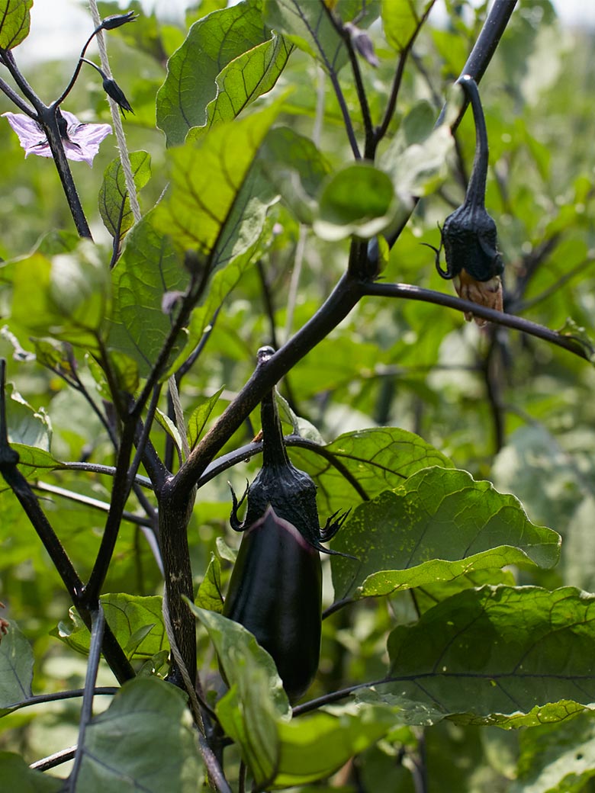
Prompt: Across, is the glossy dark purple eggplant located at (280,559) bigger than 11 cm? Yes or no?
Response: No

Prompt: Determine the length of the glossy dark purple eggplant located at (280,559).
Response: 17.1 cm

Prompt: What is the distance between the green leaf located at (435,534) and the dried flower remnant located at (473,229), measured point to point?
Response: 16.4 cm

Prompt: What's the biggest dimension of the dried flower remnant located at (473,229)?
Response: 11.4 cm

